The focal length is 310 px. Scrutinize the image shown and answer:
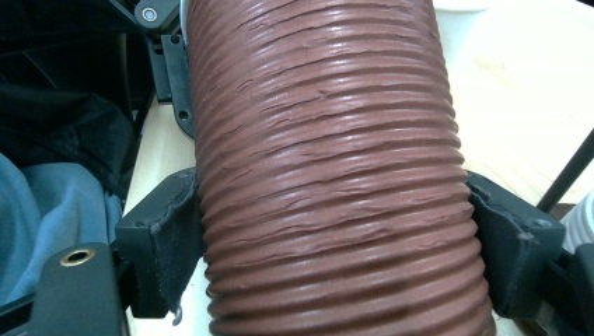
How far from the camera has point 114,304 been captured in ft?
0.165

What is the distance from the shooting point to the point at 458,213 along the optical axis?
0.062 m

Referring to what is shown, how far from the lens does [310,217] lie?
5.7cm

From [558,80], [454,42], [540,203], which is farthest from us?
[558,80]

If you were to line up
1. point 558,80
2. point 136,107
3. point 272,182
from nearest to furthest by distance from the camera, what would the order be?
point 272,182, point 558,80, point 136,107

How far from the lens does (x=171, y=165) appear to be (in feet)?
0.962

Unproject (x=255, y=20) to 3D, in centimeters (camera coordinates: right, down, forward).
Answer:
(-0.9, -3.2, 6.5)

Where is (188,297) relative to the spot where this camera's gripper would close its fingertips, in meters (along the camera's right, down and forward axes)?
(-0.081, 0.081, 0.091)

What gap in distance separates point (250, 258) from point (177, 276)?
2.6 centimetres

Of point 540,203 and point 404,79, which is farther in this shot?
point 540,203

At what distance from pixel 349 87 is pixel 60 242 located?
0.223 m

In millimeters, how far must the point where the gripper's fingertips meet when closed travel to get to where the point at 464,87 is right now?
283

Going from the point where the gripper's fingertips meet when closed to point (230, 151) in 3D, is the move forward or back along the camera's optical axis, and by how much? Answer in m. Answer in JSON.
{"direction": "back", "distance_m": 0.046}

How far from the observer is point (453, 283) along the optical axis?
5.6 centimetres

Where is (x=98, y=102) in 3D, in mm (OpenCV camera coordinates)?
(-209, -69, 321)

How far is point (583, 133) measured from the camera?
258mm

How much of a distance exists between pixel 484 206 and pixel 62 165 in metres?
0.353

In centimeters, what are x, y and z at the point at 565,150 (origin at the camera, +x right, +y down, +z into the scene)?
(22.1, -1.4, 24.8)

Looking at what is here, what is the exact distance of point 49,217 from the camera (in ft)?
0.681

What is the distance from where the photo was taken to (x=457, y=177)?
0.216ft

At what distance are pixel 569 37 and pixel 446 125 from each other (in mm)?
437

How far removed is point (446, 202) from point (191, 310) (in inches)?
7.44

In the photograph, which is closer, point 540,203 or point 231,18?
point 231,18

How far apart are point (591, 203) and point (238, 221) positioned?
0.599 feet

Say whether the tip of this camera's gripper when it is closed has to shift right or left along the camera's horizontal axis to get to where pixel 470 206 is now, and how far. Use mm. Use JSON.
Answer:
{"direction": "right", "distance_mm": 29}

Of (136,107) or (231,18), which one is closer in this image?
(231,18)

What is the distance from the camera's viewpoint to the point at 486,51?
1.185ft
